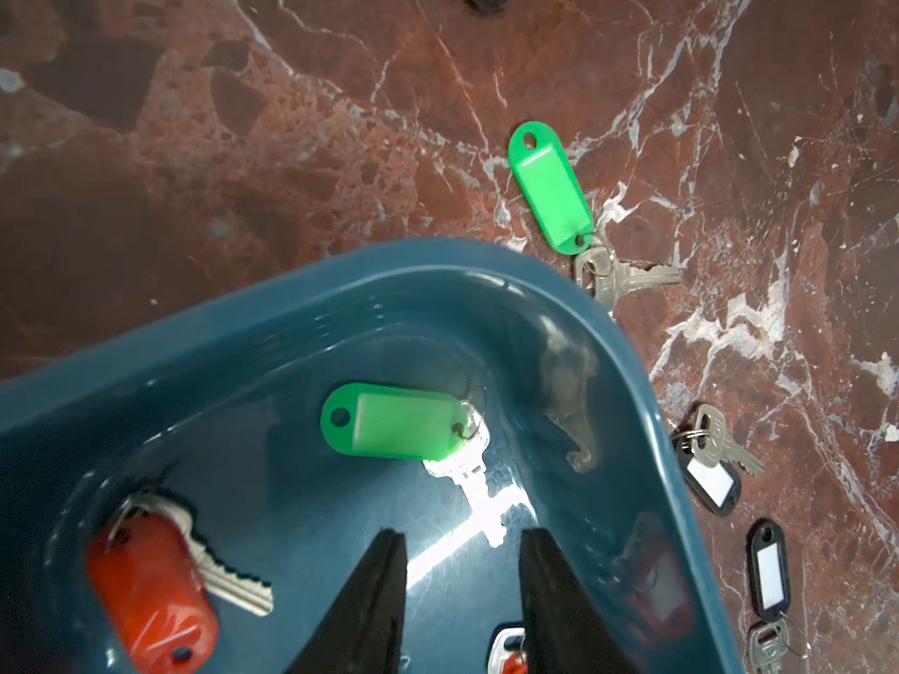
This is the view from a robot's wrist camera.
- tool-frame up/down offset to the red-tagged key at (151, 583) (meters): 0.018 down
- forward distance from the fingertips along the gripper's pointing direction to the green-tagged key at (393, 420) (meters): 0.036
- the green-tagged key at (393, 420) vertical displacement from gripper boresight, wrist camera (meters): 0.009 up
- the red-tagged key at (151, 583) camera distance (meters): 0.106
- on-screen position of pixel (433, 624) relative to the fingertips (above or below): below
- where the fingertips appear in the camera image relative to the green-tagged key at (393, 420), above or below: below
